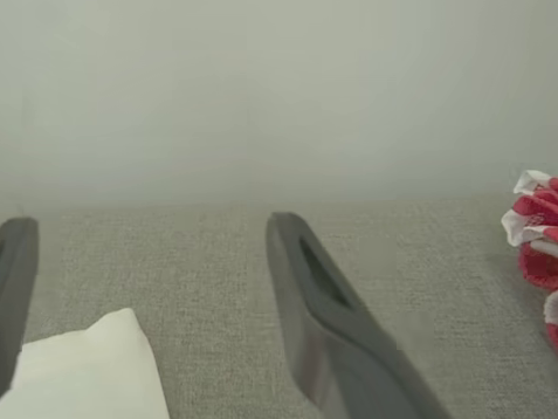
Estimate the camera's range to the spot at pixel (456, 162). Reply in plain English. The z-distance from the camera to the spot at pixel (456, 162) is 0.497 m.
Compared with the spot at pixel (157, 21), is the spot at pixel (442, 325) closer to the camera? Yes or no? Yes
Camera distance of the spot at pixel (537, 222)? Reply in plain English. The camera's distance to the spot at pixel (537, 222) comes out to 0.268 m.
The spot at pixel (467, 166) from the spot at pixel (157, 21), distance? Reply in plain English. The distance of the spot at pixel (467, 166) from the spot at pixel (157, 21) is about 0.273 m.
